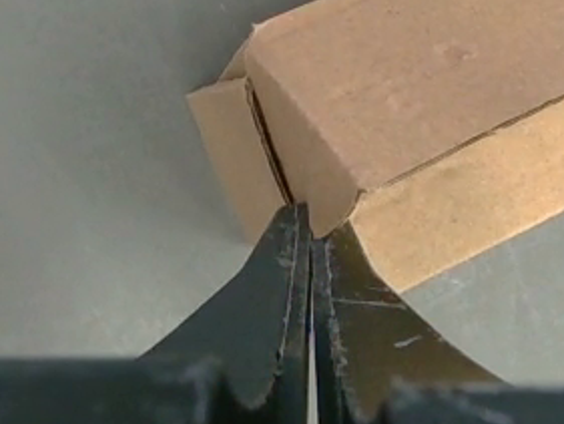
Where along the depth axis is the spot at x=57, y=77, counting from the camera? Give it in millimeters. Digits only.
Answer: 225
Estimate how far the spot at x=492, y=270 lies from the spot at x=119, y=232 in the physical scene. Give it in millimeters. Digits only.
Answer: 124
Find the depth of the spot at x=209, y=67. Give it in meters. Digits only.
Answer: 0.235
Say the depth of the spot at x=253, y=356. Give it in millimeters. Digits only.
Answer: 82
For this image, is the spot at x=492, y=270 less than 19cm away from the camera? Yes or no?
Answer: No
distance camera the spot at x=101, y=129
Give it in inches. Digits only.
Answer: 9.0
